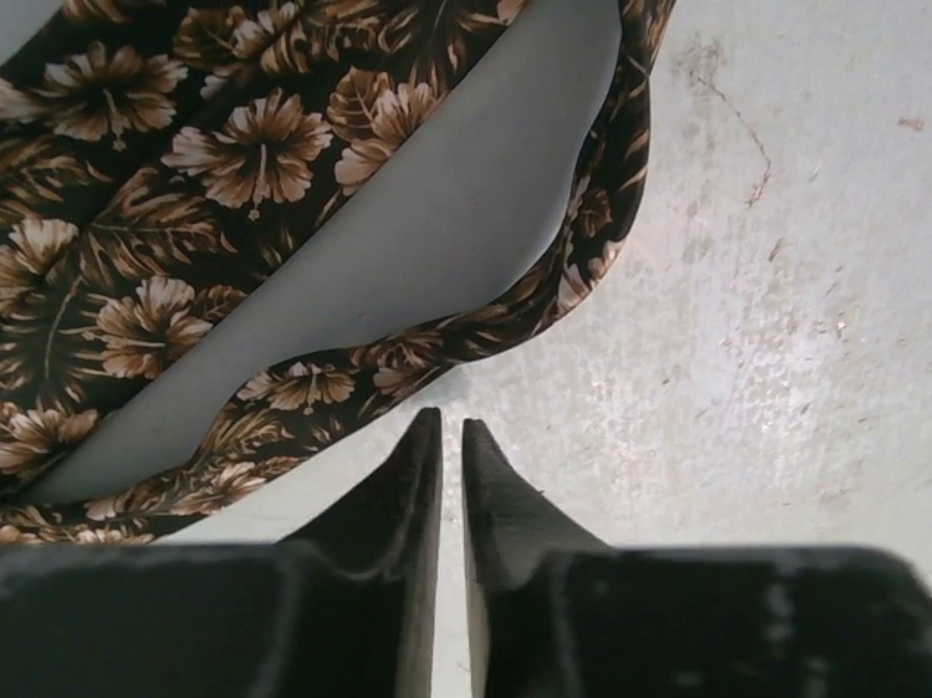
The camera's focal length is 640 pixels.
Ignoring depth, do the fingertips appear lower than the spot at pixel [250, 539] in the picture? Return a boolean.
false
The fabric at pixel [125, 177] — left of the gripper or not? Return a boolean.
true
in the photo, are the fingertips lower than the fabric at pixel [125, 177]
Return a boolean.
true
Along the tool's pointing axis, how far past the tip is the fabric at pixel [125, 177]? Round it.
1 cm
